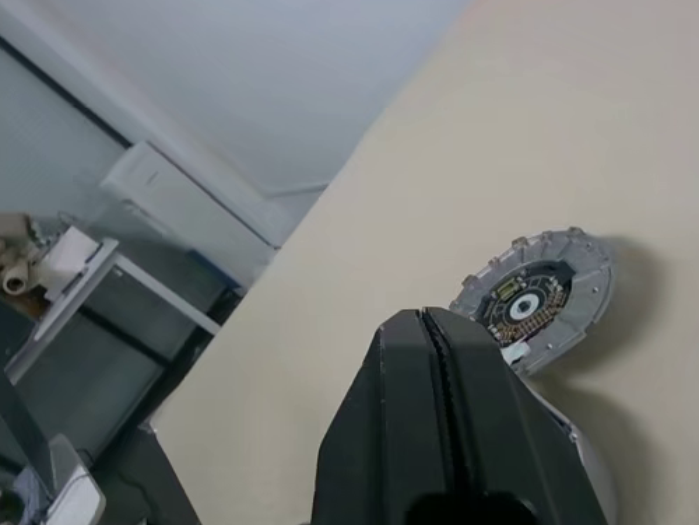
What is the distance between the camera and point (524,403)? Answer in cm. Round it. Maybe 7 cm.
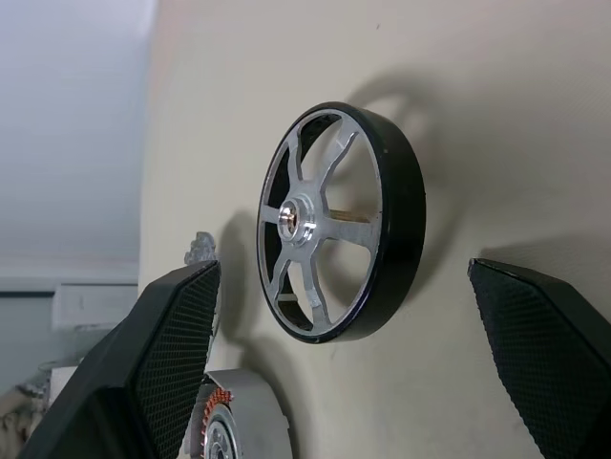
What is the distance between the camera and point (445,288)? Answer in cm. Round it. Maybe 11 cm.
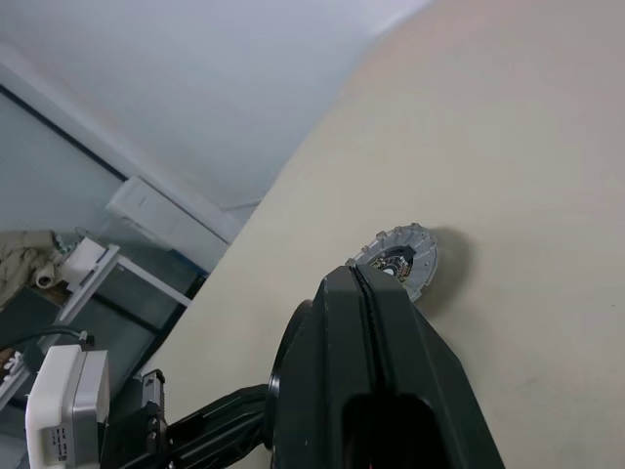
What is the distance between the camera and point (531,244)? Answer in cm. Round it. Maybe 24 cm.
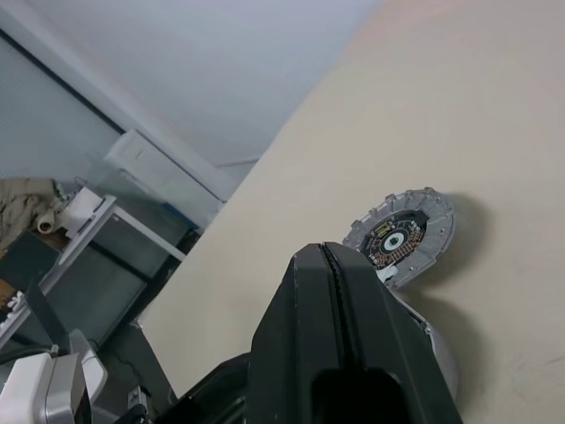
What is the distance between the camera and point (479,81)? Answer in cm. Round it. Maybe 36 cm.
